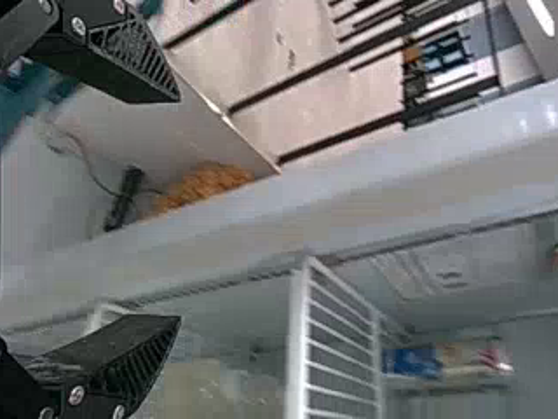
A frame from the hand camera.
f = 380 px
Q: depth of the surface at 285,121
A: 160.7 centimetres.
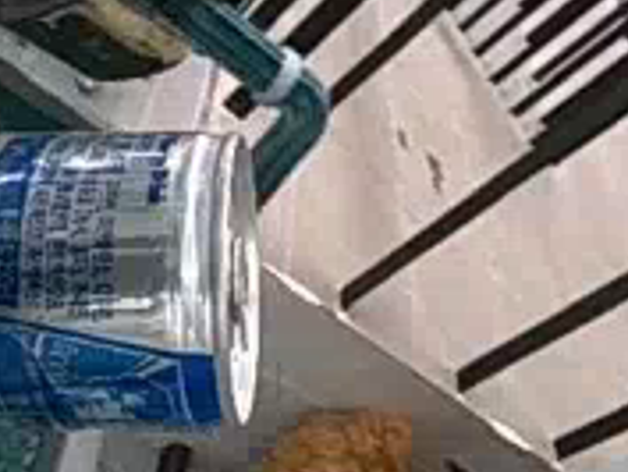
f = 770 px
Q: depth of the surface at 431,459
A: 140.9 centimetres.
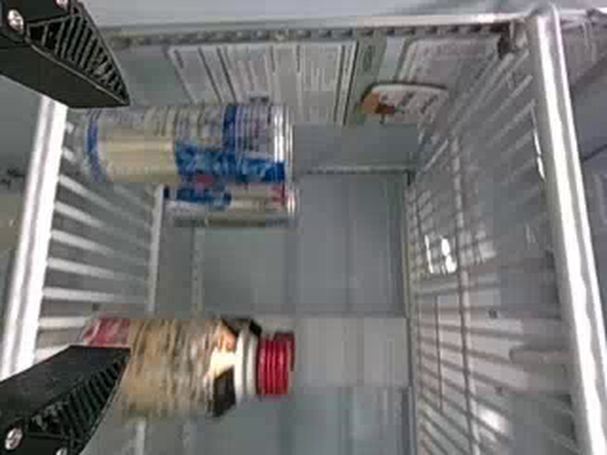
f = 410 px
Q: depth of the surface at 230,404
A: 24.9 centimetres.
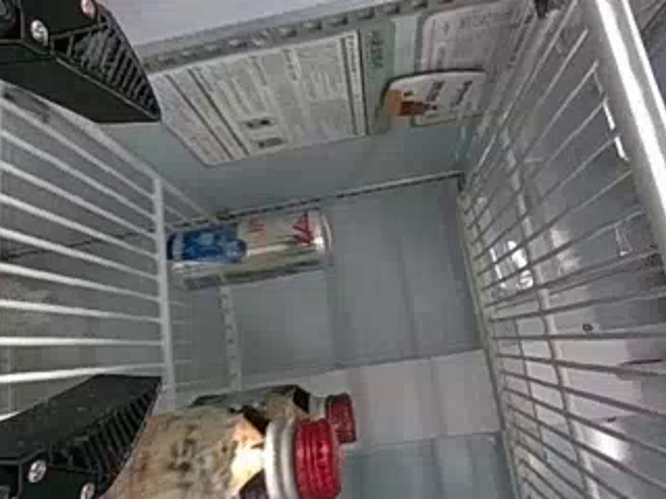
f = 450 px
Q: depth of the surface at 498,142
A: 35.5 centimetres.
